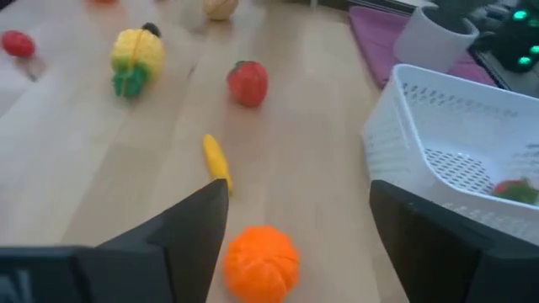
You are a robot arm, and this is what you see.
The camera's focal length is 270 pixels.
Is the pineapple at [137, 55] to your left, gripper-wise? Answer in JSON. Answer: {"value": true}
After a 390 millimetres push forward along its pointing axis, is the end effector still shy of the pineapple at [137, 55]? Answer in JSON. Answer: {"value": false}
